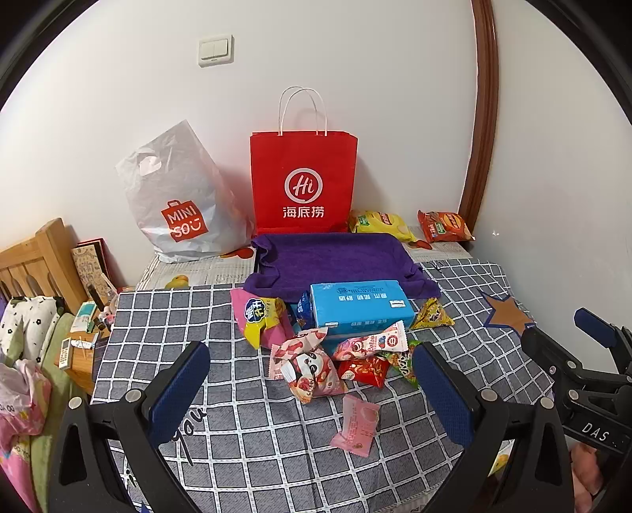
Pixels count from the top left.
| measured depth of the yellow triangular packet near [431, 316] | 14.8 in |
| est. distance the yellow triangular packet near [431, 316] to the yellow chip bag near [381, 225] | 12.5 in |
| farther object (the pink-and-yellow bag near [261, 316] | the white Miniso plastic bag near [178, 201]) | the white Miniso plastic bag |
| range to the purple towel-lined tray near [336, 263] | 21.1 in |
| the blue box near [362, 312] distance to camera | 13.7 in |
| depth at pixel [366, 317] | 13.5 in |
| the pink packet near [356, 426] camera depth | 9.4 in |
| real distance the purple towel-lined tray near [336, 263] to the blue box near [362, 312] | 8.1 in |
